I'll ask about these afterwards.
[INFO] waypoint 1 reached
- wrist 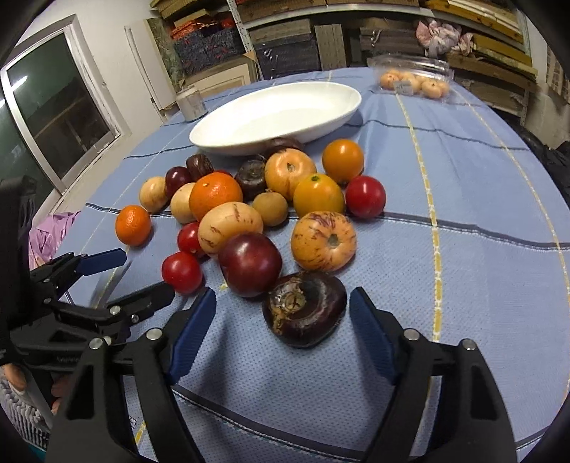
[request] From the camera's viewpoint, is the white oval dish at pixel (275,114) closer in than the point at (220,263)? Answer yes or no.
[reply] no
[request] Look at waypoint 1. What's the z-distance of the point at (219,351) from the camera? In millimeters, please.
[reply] 123 mm
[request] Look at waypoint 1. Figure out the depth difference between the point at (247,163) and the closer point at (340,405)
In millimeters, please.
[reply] 120 mm
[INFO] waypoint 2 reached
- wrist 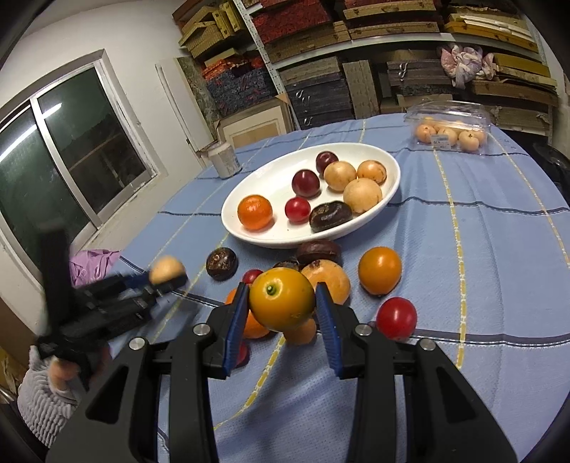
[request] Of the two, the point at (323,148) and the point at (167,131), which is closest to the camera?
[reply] the point at (323,148)
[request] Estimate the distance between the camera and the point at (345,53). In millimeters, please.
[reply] 932 mm
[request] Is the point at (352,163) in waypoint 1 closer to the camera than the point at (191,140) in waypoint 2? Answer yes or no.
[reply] yes
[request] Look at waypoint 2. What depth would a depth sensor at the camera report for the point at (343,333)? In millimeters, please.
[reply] 76 mm
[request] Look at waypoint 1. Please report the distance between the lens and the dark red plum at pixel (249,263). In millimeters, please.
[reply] 121 mm
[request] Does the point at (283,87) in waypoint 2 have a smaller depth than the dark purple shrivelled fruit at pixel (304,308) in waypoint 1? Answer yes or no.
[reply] no
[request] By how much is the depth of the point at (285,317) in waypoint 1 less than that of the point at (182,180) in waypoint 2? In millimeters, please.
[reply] 1328 mm
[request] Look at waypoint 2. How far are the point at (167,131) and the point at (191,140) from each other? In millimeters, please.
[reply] 212 mm
